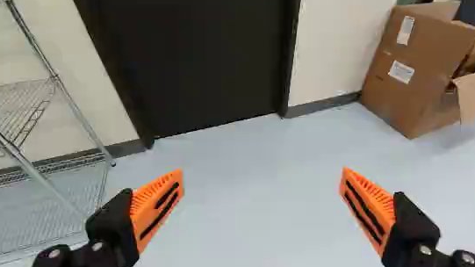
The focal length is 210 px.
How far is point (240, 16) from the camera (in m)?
1.10
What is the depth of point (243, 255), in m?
0.84
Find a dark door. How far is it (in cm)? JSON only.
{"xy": [189, 12], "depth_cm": 102.1}
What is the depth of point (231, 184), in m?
1.09
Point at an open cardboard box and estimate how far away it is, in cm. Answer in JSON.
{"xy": [416, 75], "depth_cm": 120.0}
